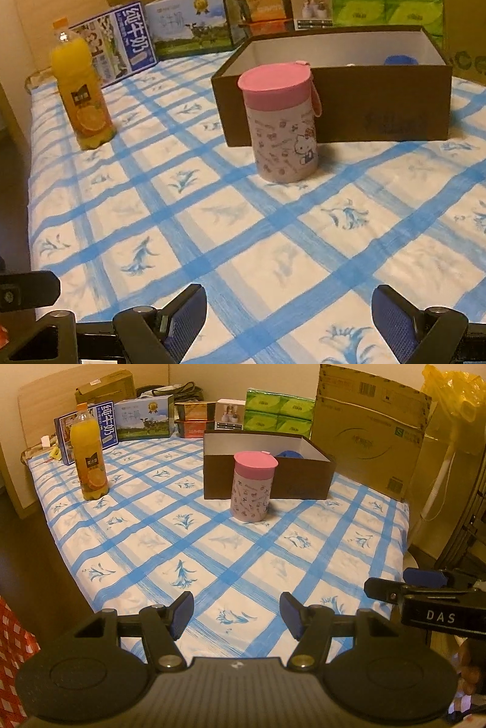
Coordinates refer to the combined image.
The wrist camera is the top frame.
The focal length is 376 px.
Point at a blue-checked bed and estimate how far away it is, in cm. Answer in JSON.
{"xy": [340, 215], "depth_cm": 40.3}
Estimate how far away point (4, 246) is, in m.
1.385
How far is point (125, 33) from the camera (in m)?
0.946
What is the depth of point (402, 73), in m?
0.442
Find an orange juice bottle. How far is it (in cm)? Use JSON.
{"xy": [81, 90], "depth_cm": 59.7}
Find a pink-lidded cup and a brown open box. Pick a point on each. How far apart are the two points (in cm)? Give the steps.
Pink-lidded cup: at (283, 123), depth ≈ 42.6 cm
Brown open box: at (383, 106), depth ≈ 47.7 cm
Offset in the image plane ≈ 13.8 cm
Depth offset = 47.7 - 42.6 = 5.1 cm
Straight-line distance = √(offset in the image plane² + depth offset²) = √(13.8² + 5.1²) = 14.7 cm
